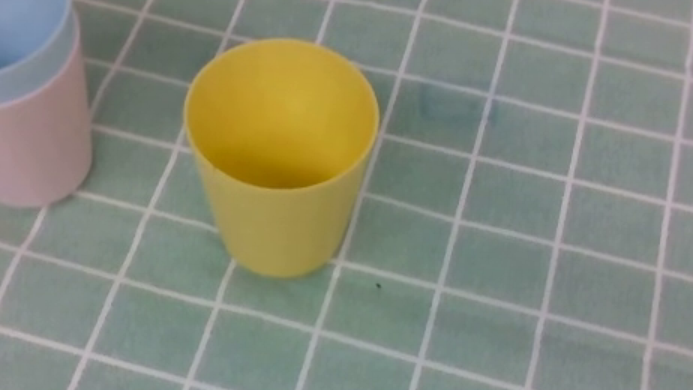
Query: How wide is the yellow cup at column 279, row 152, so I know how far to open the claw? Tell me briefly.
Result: I'd estimate 2.9 inches.
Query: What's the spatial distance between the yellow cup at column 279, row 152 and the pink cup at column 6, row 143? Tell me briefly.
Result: Close to 4.8 inches.
